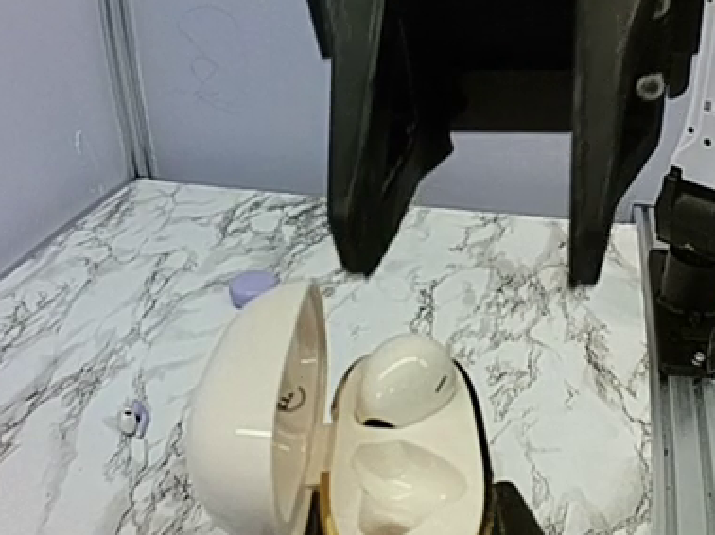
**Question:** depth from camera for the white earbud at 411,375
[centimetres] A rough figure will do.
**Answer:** Looks like 9 cm.

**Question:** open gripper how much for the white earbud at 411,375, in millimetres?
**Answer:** roughly 15 mm

